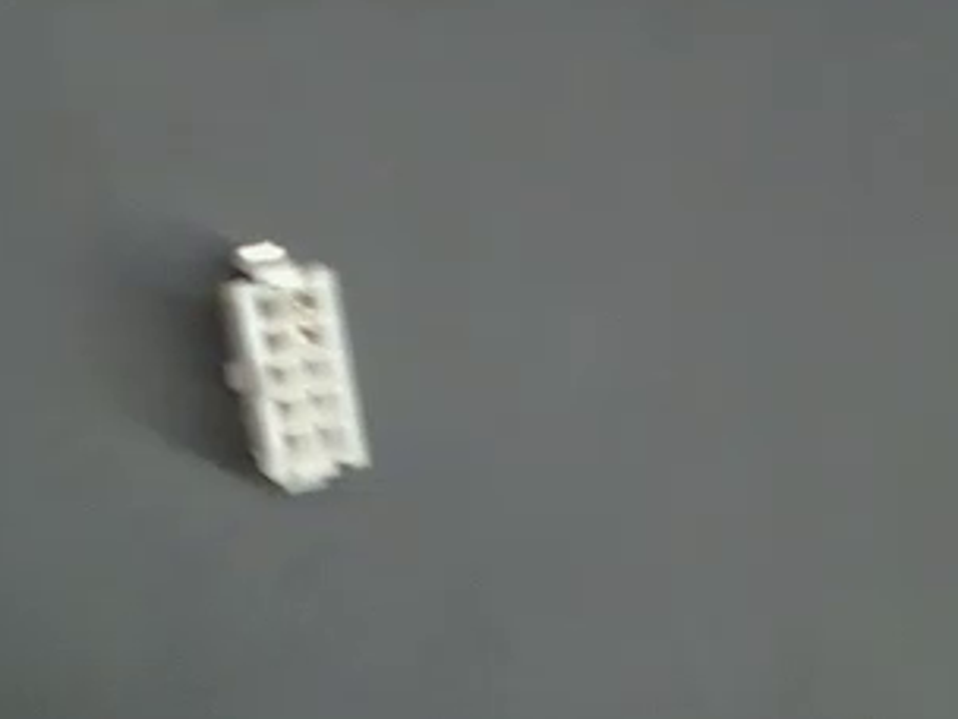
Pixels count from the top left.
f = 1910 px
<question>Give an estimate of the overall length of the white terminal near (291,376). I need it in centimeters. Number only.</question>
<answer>3.3</answer>
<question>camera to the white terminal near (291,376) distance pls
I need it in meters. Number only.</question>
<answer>0.240</answer>
